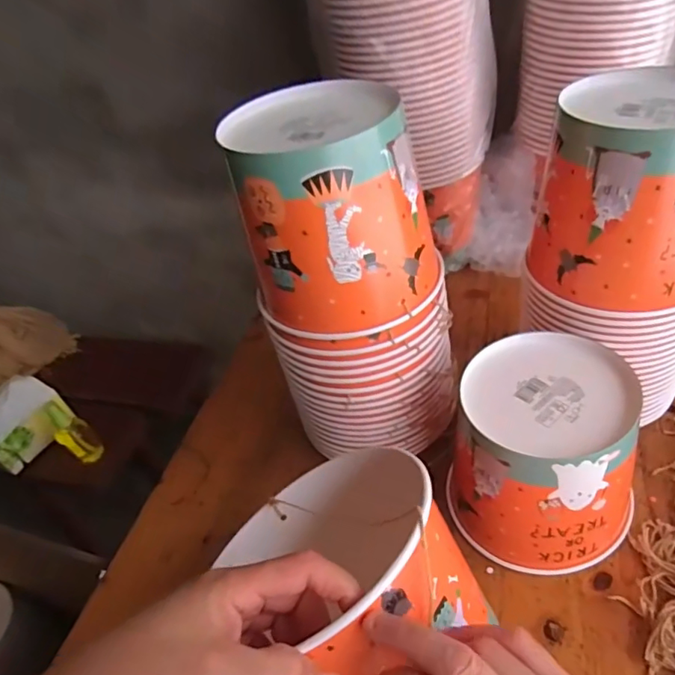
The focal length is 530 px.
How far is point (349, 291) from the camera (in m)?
0.389
